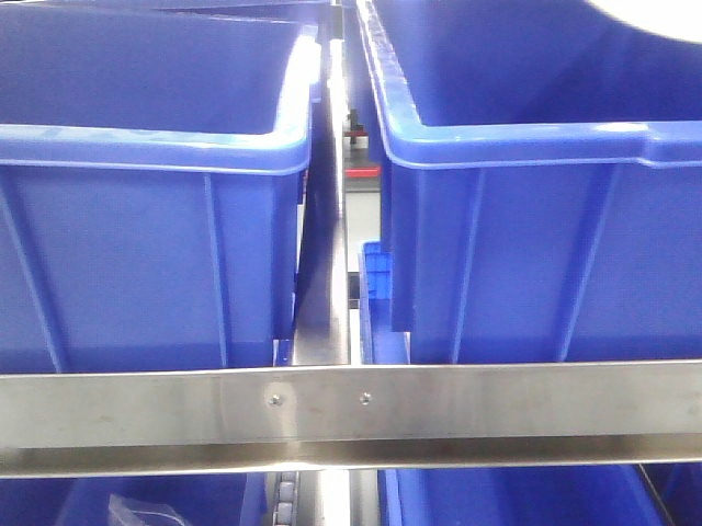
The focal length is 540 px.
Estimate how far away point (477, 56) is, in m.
0.68
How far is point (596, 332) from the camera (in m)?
0.34
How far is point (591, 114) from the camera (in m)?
0.72
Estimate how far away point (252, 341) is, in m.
0.34
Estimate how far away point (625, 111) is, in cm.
66.8
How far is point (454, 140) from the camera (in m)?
0.25
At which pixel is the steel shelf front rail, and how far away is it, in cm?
(303, 420), 35.5 cm
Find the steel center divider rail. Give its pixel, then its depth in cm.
(321, 335), 35.8 cm
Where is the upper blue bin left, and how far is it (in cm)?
(155, 153), 25.1 cm
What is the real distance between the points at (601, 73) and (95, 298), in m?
0.66
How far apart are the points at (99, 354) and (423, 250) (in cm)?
21.2
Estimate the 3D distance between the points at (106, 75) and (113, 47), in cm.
2.9
